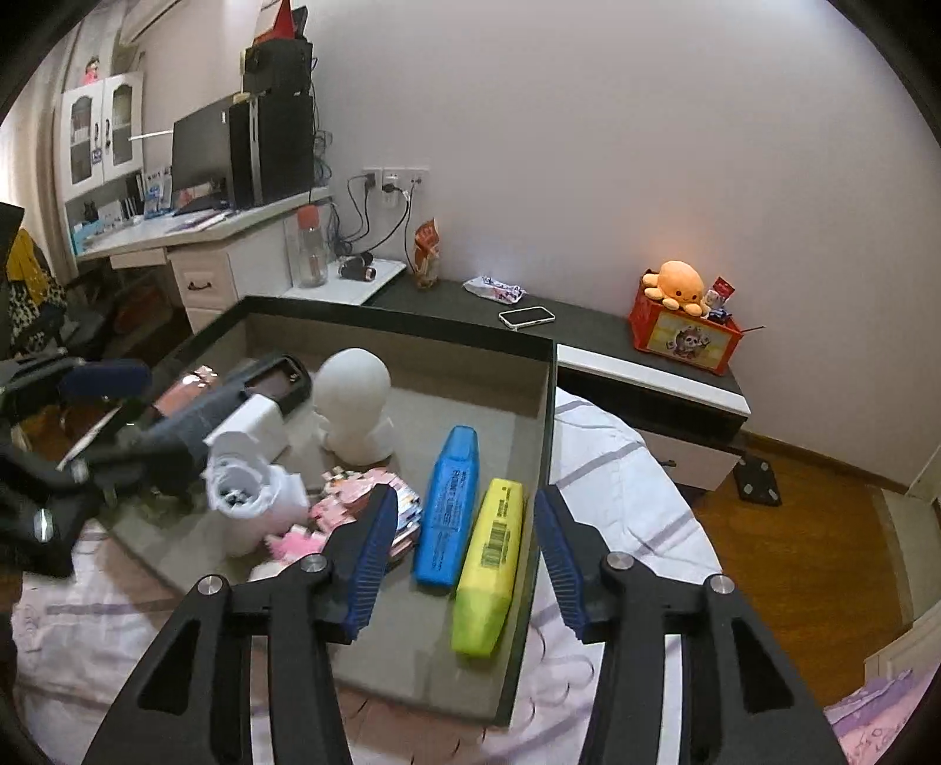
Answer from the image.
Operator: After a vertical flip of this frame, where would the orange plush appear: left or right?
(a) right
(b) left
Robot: a
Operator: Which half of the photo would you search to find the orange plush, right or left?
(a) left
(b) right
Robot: b
